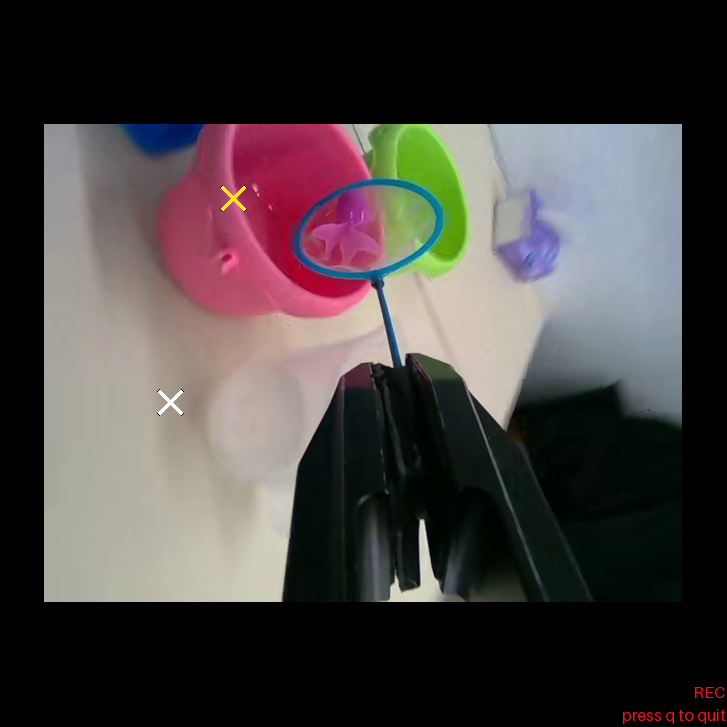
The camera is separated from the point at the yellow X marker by 176 millimeters.
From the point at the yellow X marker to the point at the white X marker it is 124 millimeters.
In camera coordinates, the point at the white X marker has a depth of 227 millimeters.
